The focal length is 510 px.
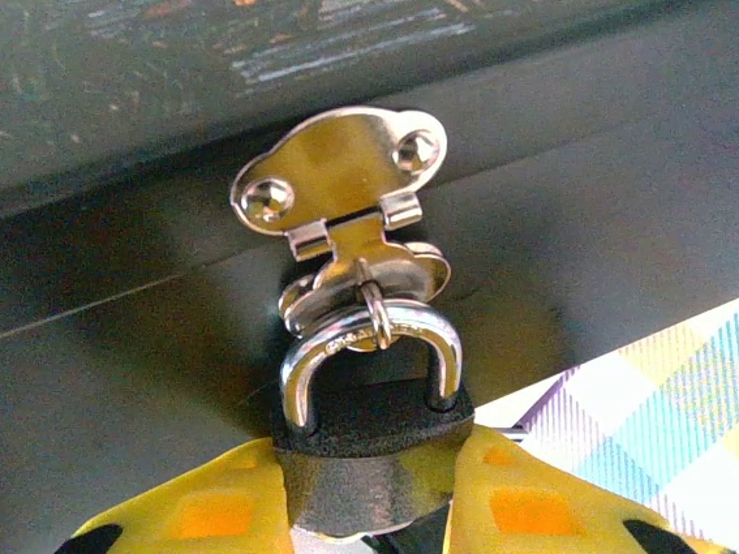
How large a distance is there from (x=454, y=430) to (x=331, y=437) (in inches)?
0.77

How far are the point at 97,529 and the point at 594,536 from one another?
6.0 centimetres

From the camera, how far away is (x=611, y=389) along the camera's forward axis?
2.322 feet

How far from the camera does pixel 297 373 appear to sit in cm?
7.0

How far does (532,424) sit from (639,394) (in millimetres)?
158

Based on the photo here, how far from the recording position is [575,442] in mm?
723

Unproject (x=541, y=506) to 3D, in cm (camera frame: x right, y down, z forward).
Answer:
(2.4, 3.1, 7.0)

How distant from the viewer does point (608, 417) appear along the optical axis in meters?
0.704

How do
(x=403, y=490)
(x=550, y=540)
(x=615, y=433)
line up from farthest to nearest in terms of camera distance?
(x=615, y=433)
(x=403, y=490)
(x=550, y=540)

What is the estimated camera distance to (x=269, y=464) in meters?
0.079

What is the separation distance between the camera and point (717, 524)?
60.0cm

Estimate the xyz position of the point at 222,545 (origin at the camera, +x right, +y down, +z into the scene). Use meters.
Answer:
(-0.017, 0.031, 0.058)

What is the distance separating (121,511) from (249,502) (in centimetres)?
1.6

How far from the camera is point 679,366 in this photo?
661 millimetres

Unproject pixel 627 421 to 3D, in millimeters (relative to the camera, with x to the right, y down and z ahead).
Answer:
(347, 194, 687)

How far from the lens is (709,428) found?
625mm

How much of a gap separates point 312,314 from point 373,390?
2.4 cm

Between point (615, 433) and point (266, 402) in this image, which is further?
point (615, 433)

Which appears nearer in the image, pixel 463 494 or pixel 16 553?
pixel 463 494

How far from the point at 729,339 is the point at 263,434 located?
0.713 meters

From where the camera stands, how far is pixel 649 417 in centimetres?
67.0

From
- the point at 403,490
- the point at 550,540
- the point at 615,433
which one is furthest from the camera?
the point at 615,433
